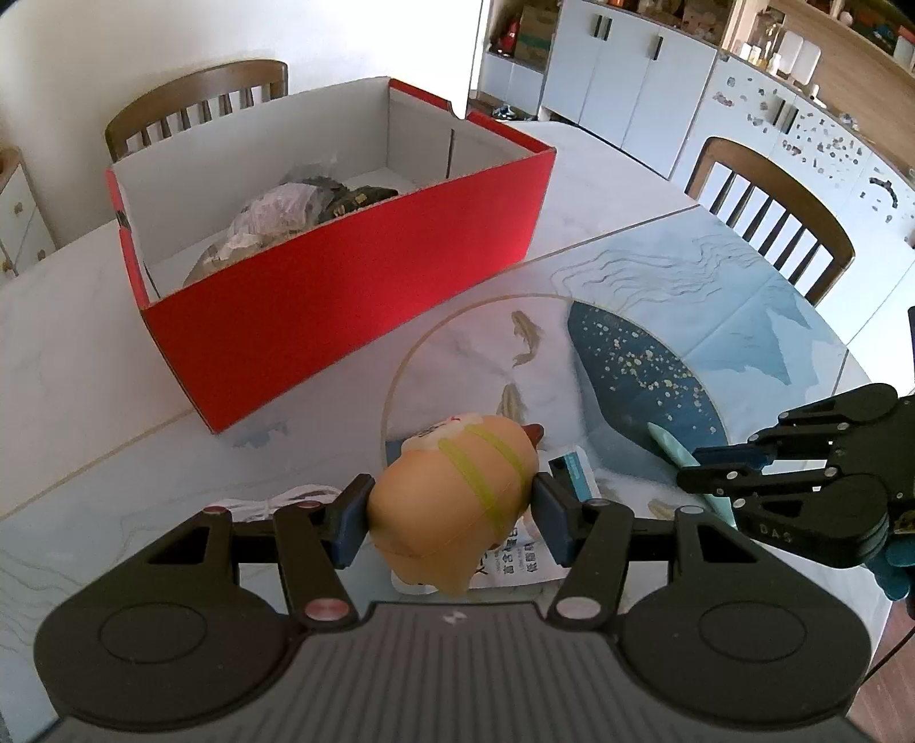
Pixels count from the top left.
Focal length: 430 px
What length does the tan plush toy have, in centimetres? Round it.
It comes to about 6 cm.
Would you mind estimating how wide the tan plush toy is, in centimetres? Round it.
Roughly 4 cm.
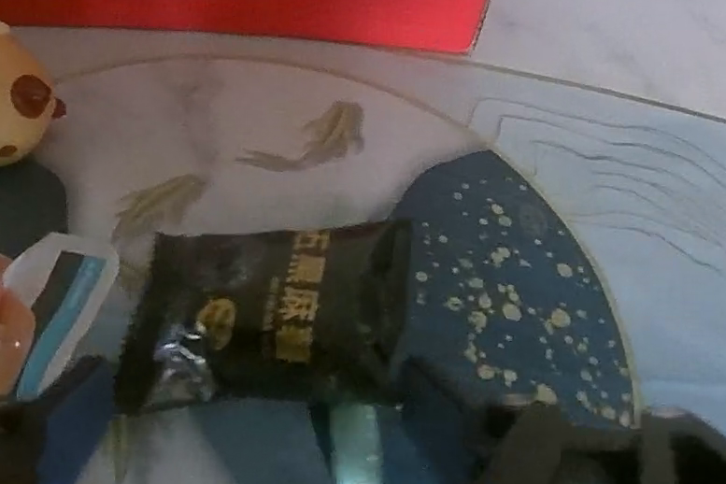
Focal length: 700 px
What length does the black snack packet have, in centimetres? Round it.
It comes to about 6 cm.
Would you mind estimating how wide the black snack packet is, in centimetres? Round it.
Roughly 4 cm.
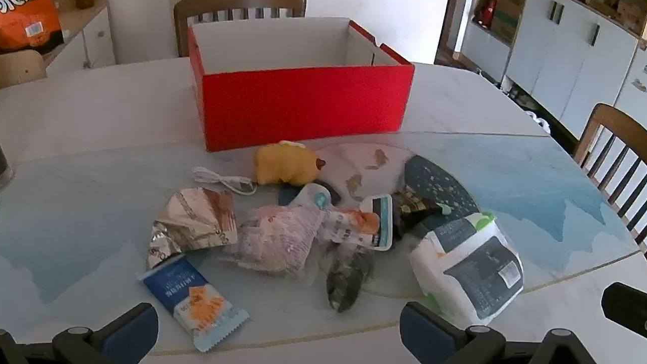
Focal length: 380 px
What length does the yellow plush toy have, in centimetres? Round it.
It comes to about 8 cm.
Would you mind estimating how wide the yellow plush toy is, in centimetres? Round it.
Roughly 4 cm.
